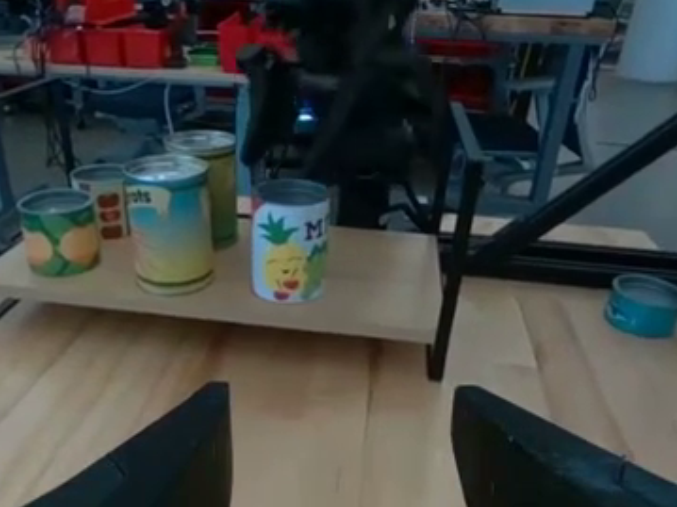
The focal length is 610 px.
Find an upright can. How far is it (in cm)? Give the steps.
Position in the image: (291, 242)
Edges: (290, 179), (290, 302)
Size in pixels = 302 - 179 = 123 px
True size ≈ 9.8 cm
Distance = focal length · true size / size in pixels = 610 · 9.8 / 123 = 48.6 cm
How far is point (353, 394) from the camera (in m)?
0.476
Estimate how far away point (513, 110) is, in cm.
260.3
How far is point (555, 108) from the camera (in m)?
2.287
